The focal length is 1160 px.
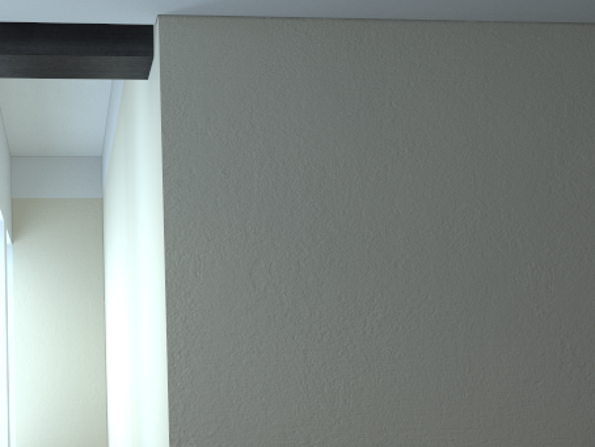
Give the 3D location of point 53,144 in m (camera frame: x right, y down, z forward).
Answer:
(-2.52, -0.81, 12.00)

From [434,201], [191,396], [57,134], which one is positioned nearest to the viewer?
[191,396]

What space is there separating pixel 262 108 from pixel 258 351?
3.61ft

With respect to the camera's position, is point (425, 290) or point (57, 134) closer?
point (425, 290)

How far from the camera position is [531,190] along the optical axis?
5505mm

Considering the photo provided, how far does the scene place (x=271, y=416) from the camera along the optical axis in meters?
5.10

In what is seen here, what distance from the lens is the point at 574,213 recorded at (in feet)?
18.1

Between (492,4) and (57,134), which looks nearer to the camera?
(492,4)

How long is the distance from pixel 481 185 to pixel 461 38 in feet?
2.27

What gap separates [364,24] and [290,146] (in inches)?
26.6

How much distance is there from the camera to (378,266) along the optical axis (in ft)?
17.4

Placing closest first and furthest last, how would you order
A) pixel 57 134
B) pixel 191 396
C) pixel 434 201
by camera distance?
1. pixel 191 396
2. pixel 434 201
3. pixel 57 134

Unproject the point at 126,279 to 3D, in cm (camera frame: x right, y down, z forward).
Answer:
(-121, 40, 817)

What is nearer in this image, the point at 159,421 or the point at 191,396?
the point at 191,396

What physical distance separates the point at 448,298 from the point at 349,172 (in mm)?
732

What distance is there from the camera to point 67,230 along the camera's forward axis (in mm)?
12459

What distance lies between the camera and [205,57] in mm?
5295

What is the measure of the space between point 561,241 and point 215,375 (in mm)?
1739

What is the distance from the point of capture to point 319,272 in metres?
5.25

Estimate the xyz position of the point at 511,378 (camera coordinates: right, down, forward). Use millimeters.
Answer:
(982, 710, 5348)

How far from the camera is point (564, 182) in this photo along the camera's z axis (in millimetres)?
5544

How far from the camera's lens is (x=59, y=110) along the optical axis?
34.9 feet

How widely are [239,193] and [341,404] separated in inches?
41.3
